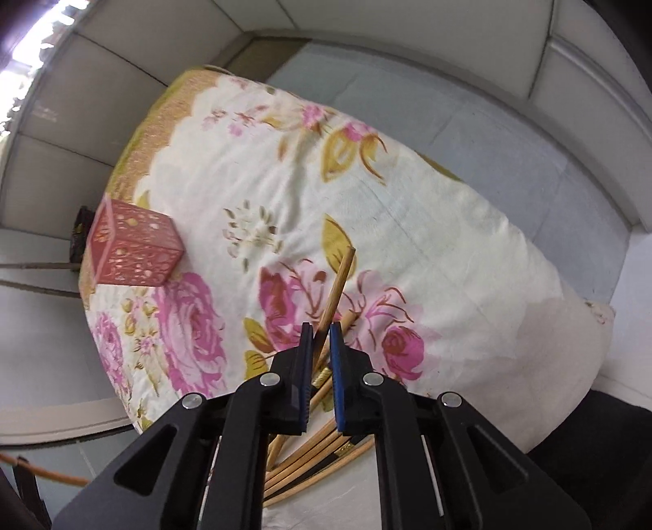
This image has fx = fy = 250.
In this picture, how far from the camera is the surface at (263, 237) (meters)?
0.218 m
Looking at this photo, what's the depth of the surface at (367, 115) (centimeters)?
52.9 cm
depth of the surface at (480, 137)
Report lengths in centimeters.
42.2 cm
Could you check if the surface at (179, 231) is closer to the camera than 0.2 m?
nope
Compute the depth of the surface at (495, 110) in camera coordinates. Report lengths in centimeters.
40.4 cm
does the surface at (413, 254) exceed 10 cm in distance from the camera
yep
